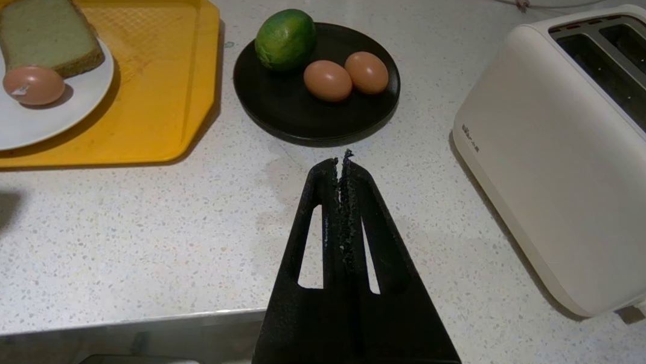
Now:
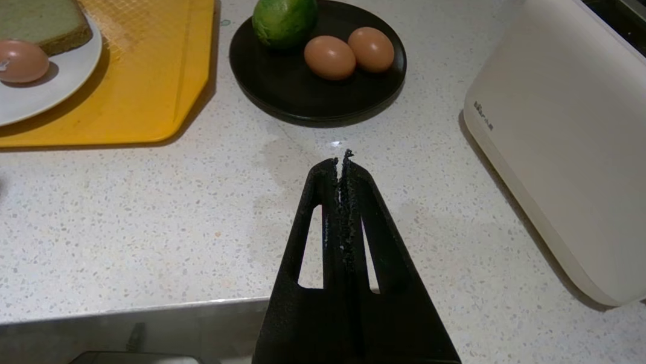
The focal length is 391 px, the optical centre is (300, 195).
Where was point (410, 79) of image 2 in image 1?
[403, 100]
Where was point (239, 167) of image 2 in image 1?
[242, 185]
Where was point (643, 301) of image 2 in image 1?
[616, 311]
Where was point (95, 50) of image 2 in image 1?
[107, 73]
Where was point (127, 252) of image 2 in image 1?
[139, 266]
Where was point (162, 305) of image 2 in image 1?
[172, 315]
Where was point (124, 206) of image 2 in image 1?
[136, 222]
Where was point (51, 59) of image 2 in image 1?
[66, 81]
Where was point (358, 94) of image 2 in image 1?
[355, 114]
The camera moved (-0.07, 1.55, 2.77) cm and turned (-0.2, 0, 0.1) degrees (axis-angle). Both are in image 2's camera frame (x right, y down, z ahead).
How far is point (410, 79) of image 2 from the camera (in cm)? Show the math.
Match in image 1: (403, 100)
Lens distortion: small
With the camera's turn undone = (403, 100) rotated by (0.2, 0, -0.1) degrees = (403, 98)
Parallax in y = 98 - 79 = 19 px
Pixels from centre = 98 - 195 = -97 px
Depth = (focal length × move down - pixels from centre × move ahead) / parallax = (391 × 1.55 - (-97) × 2.77) / 19 = (606.05 - (-268.69)) / 19 = 874.74 / 19 = 46.0 cm
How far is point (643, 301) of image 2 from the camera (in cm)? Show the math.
Match in image 1: (616, 311)
Lens distortion: small
With the camera's turn undone = (616, 311) rotated by (0.2, 0, -0.1) degrees = (616, 309)
Parallax in x = 616 - 643 = -27 px
Pixels from centre = 616 - 300 = 316 px
Depth = (focal length × move right - pixels from centre × move ahead) / parallax = (391 × (-0.07) - 316 × 2.77) / (-27) = (-27.37 - 875.32) / (-27) = -902.69 / (-27) = 33.4 cm
